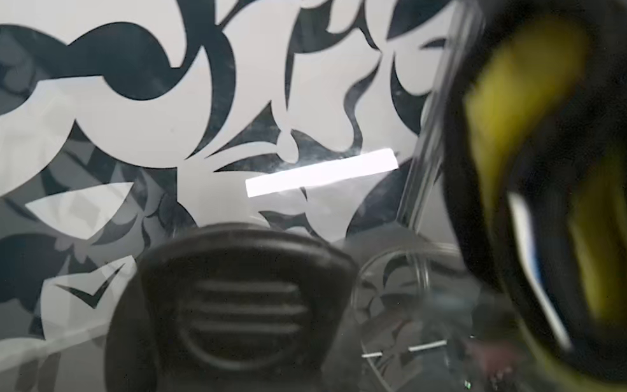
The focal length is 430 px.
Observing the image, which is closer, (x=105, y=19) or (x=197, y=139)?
(x=105, y=19)

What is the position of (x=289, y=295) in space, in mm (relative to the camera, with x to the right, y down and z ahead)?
(-5, 17, 80)

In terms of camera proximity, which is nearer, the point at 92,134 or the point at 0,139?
the point at 0,139

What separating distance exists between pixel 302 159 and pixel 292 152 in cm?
2.6

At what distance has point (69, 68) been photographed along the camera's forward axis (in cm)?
37.6

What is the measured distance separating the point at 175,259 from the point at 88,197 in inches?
17.23

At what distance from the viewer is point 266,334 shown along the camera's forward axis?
81 mm

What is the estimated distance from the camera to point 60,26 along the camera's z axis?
1.165 feet

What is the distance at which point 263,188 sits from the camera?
2.048 ft

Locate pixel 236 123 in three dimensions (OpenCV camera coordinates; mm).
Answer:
(-103, -90, 544)

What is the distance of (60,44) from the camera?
1.185ft

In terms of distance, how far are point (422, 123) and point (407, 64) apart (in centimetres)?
12.6

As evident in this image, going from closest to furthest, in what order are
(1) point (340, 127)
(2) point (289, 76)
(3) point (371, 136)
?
(2) point (289, 76) → (1) point (340, 127) → (3) point (371, 136)

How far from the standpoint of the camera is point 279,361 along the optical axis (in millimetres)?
83

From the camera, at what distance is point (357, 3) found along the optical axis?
59.9cm

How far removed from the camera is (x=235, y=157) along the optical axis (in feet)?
1.855

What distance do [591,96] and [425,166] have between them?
74.2 centimetres
